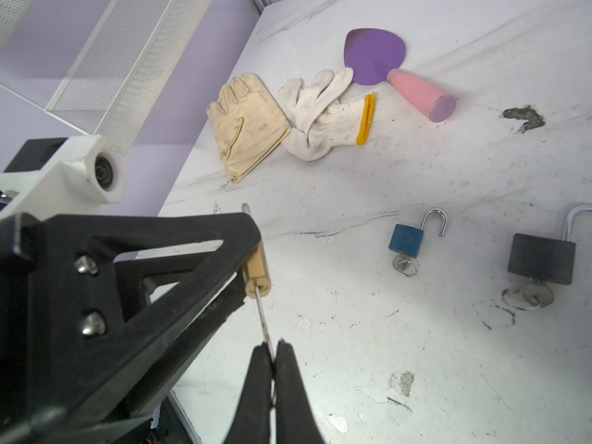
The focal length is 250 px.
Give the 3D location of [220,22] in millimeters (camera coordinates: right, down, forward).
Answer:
(-176, -431, 544)

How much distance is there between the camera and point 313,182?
338 millimetres

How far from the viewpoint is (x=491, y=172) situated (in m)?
0.245

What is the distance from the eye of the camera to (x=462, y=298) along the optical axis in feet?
0.737

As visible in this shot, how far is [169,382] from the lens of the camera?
0.316 feet

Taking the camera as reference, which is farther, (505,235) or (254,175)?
(254,175)

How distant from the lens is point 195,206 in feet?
1.492

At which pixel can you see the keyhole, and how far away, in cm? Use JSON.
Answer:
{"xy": [257, 286], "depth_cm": 10.5}

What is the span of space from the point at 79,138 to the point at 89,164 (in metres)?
0.020

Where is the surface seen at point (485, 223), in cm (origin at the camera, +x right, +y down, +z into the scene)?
(16.2, 0.0, 23.4)

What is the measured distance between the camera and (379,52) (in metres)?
0.346

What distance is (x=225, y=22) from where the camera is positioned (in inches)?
21.81

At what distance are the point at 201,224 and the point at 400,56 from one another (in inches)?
13.86

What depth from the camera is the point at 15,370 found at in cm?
6.2

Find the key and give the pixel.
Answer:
[262,313]

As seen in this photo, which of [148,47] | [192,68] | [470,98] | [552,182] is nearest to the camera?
[552,182]

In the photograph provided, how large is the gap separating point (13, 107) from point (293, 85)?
1.446 feet

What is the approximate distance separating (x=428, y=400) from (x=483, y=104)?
0.860ft

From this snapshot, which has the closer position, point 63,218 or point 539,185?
point 63,218
